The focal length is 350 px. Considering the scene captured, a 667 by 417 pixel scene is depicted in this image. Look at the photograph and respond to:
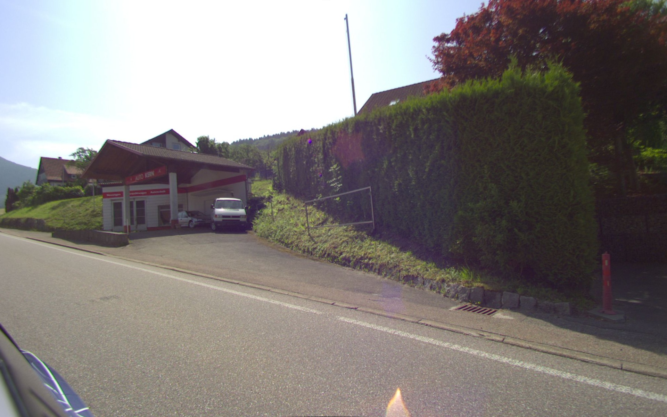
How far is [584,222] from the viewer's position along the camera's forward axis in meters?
5.15

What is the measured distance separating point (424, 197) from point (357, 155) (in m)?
3.72

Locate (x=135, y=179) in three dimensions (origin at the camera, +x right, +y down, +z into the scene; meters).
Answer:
(-13.63, -1.94, 24.48)

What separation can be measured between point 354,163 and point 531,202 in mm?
5969

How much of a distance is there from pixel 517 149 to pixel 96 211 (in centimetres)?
3714

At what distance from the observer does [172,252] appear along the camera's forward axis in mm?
12418

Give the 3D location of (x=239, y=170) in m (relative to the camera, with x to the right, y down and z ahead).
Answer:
(-6.59, -2.64, 25.85)

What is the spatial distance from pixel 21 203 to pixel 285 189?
4705 centimetres

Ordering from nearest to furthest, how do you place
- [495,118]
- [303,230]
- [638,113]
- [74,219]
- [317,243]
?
1. [495,118]
2. [638,113]
3. [317,243]
4. [303,230]
5. [74,219]

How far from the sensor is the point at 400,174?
8070 mm

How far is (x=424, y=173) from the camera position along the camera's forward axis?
7.10 m

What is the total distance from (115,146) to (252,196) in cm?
1063

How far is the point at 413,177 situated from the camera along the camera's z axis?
753 centimetres

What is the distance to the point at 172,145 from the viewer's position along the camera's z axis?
5688 centimetres

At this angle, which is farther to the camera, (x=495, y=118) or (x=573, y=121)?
(x=495, y=118)

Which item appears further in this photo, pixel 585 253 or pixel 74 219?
pixel 74 219

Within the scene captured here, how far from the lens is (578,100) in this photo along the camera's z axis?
5.29 m

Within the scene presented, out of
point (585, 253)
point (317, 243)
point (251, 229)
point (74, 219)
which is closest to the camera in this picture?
point (585, 253)

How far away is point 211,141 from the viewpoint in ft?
151

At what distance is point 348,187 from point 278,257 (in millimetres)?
3231

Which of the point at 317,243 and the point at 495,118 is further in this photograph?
the point at 317,243

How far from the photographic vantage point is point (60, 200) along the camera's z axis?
142ft

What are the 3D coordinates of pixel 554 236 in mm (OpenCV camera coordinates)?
(3500, 432, 5361)
